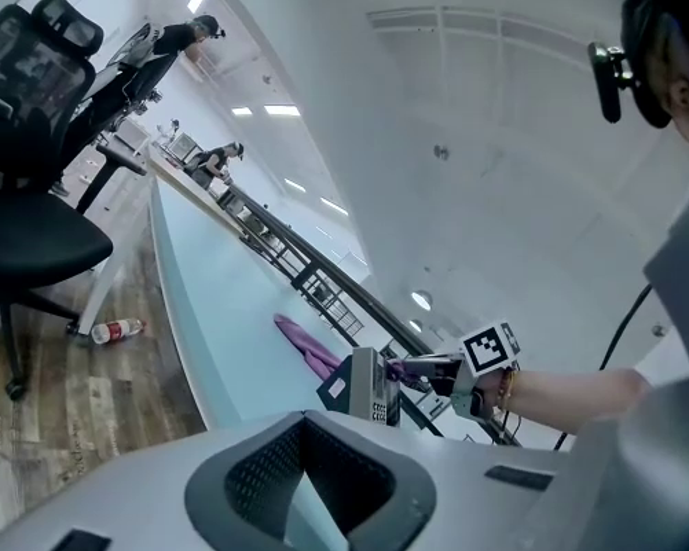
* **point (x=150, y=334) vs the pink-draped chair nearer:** Not in view.
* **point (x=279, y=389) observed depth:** 19.7 cm.
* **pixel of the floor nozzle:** No floor nozzle visible.
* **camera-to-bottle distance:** 57.6 cm.
